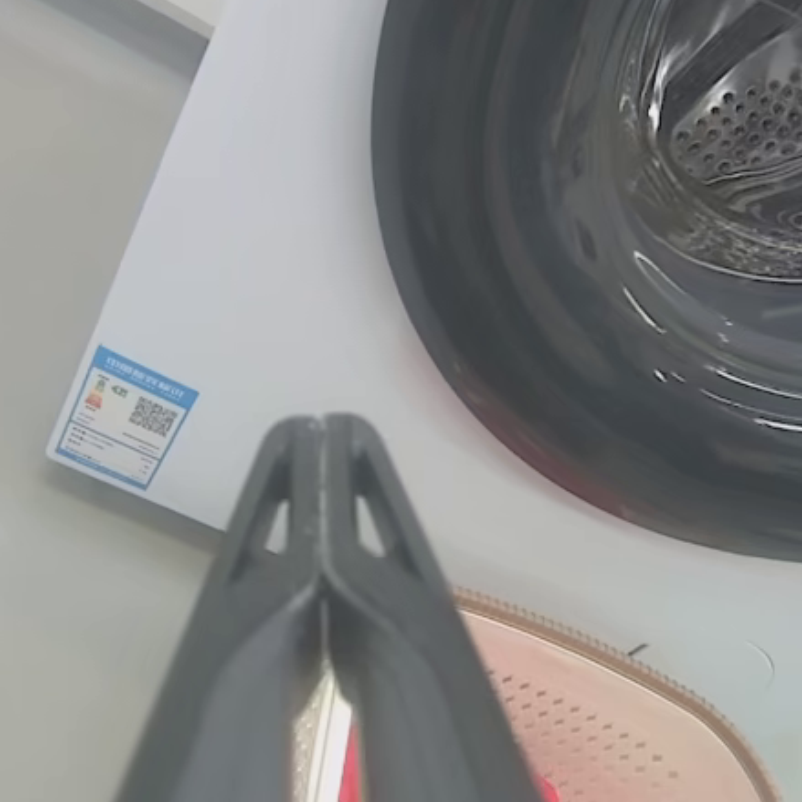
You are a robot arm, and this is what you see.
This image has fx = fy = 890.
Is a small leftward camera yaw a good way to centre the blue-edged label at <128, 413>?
yes
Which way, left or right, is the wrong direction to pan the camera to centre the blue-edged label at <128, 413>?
right
